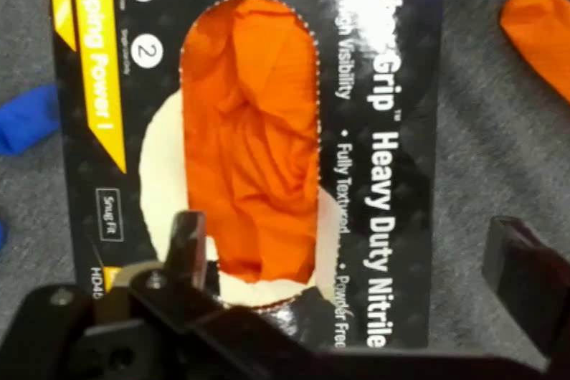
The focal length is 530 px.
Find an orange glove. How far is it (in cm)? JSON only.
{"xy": [248, 64], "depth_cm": 16.7}
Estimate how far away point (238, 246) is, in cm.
18.3
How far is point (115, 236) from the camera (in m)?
0.187
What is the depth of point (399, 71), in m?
0.168
